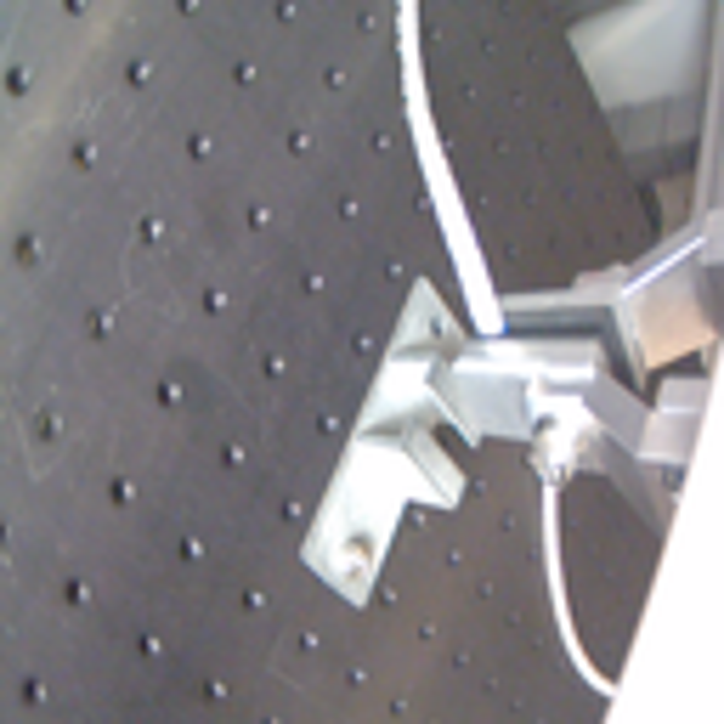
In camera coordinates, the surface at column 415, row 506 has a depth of 22.0 centimetres.
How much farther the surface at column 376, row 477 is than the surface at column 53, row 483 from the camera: 6.1 centimetres.
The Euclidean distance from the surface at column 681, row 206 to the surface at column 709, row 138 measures 62.4 centimetres.
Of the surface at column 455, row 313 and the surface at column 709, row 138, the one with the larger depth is the surface at column 709, row 138.
